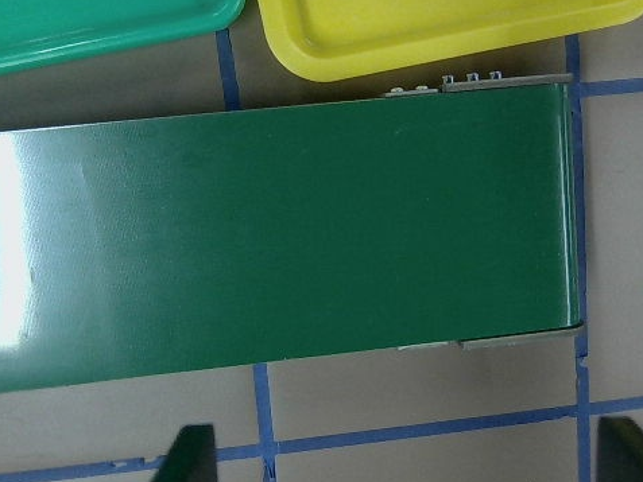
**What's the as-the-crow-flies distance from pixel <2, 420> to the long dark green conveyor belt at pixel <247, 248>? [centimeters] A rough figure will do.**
My estimate is 23cm.

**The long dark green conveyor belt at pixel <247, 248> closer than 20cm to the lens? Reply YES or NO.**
NO

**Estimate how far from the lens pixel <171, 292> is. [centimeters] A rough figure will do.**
37cm.

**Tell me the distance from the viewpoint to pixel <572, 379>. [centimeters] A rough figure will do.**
I'd say 47cm.

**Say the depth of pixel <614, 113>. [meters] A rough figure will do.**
Close to 0.43m.

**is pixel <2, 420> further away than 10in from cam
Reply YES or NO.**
YES

